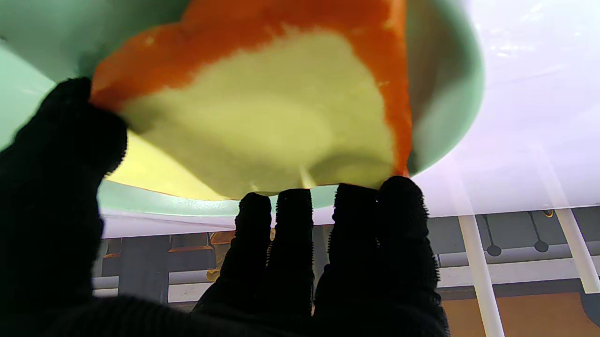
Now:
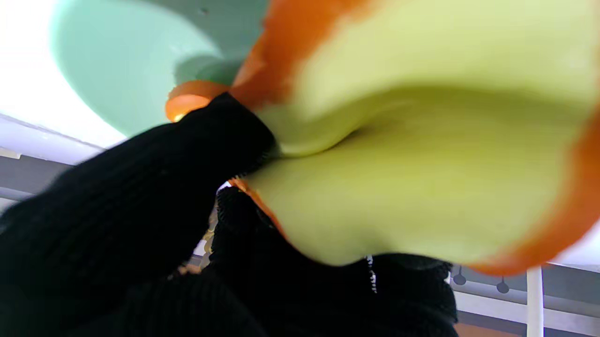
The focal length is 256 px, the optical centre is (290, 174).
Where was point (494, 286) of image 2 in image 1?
[532, 247]
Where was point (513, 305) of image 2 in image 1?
[559, 261]
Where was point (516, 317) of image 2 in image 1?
[565, 273]
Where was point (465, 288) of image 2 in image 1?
[501, 258]
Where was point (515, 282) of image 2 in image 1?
[550, 237]
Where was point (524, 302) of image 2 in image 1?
[566, 256]
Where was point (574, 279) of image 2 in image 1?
out of view
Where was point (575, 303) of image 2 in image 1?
out of view
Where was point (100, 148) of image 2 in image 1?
hidden
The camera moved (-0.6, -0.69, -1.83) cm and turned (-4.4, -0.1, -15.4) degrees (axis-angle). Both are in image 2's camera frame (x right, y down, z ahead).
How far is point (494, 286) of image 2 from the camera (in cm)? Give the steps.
In image 1: (532, 247)
Lens distortion: small
Without the rotation = (532, 247) rotated by (4.4, 0.1, 15.4) degrees = (501, 286)
Parallax in x = 501 - 494 = 7 px, too small to triangulate
Depth by eye ≈ 37.8 cm
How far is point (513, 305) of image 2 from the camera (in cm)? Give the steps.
In image 1: (559, 261)
Lens distortion: too large to triangulate
Depth by eye ≈ 37.2 cm
